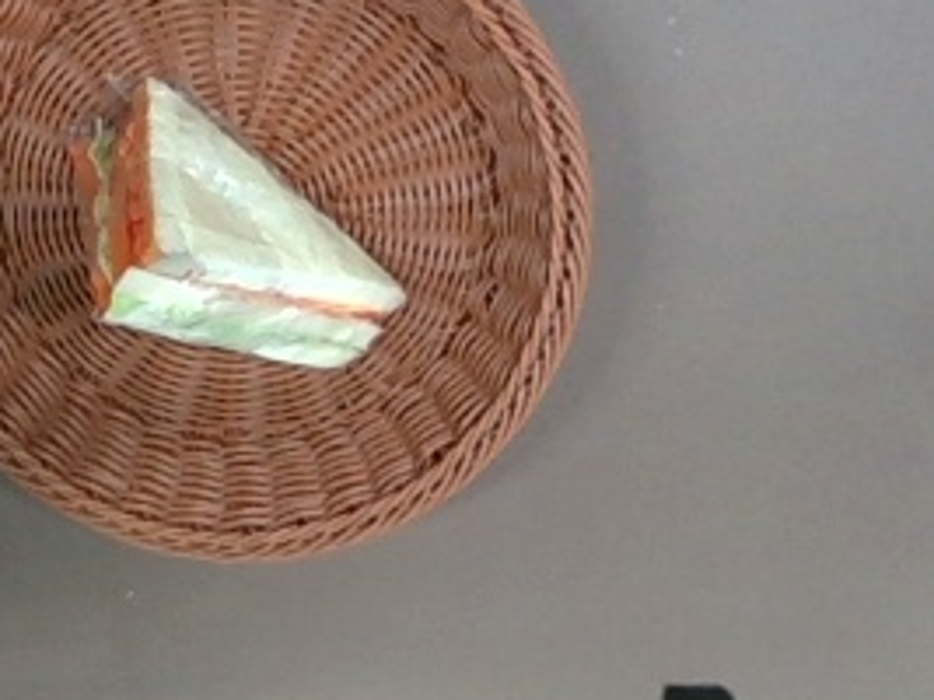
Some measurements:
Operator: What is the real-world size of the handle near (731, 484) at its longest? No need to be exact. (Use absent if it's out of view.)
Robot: absent
